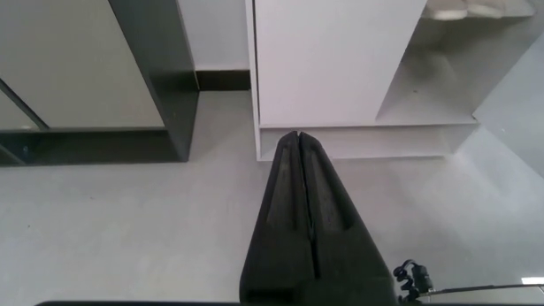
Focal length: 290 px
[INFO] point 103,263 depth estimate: 648 mm.
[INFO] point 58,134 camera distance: 796 mm.
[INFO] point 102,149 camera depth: 779 mm.
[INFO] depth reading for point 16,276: 633 mm.
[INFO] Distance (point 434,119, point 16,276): 1006 mm.
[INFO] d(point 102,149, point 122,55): 371 mm.
